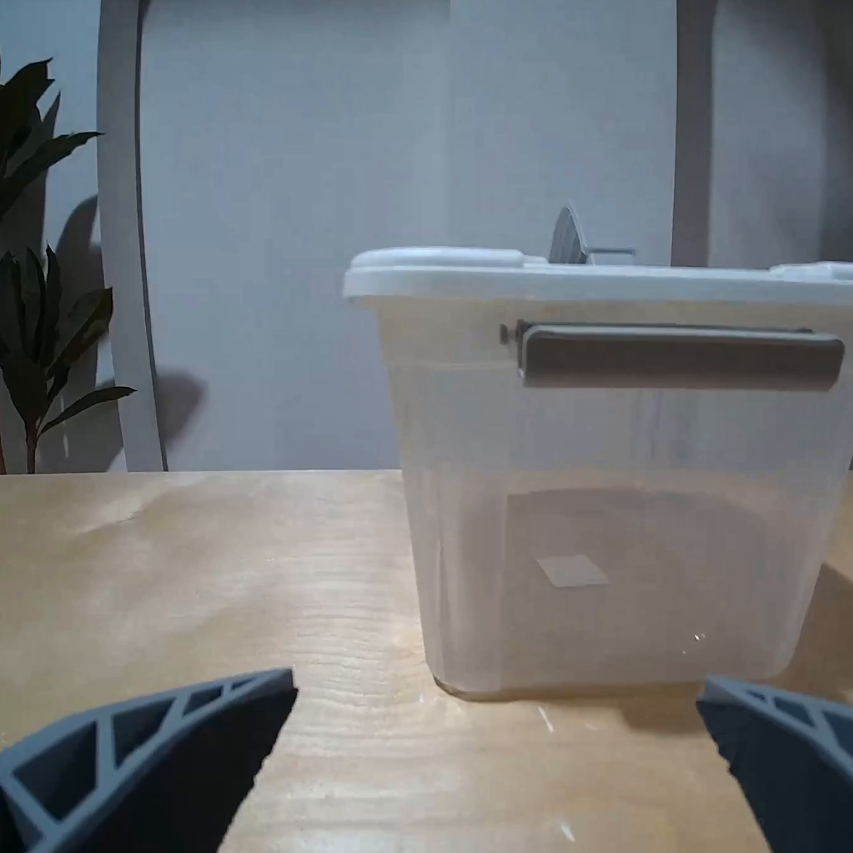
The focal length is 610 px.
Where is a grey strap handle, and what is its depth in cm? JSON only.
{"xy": [557, 356], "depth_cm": 17.0}
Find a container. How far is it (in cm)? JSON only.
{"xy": [625, 442], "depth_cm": 20.4}
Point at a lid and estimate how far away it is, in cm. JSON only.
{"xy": [457, 273], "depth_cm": 17.9}
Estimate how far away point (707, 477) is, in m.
0.21
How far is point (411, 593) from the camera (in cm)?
36.7
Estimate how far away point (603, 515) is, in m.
0.22
